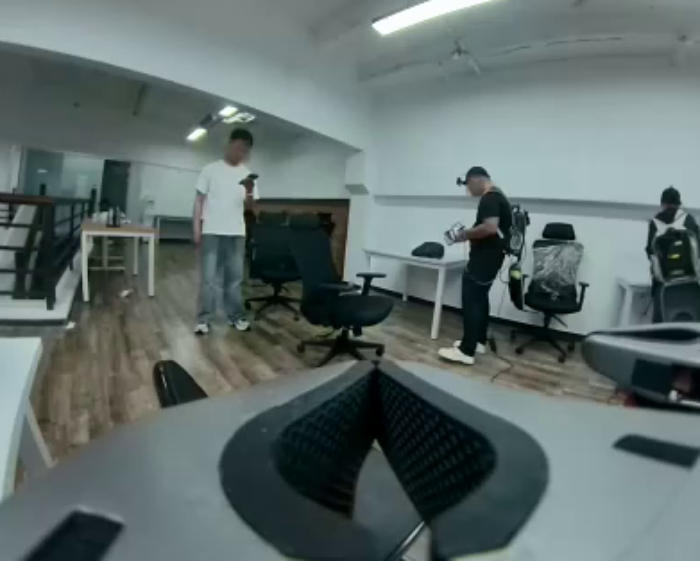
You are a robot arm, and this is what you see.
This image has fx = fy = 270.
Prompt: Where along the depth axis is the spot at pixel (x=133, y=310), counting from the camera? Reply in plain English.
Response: Approximately 2.35 m.

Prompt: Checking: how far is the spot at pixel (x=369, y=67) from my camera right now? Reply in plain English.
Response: It's roughly 3.13 m from the lens.

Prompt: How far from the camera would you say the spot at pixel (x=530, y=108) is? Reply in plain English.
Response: 2.27 m or so.

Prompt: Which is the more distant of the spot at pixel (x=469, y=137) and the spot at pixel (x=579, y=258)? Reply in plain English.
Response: The spot at pixel (x=469, y=137) is deeper.

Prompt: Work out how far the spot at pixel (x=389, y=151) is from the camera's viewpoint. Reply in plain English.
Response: It's about 3.64 m away.

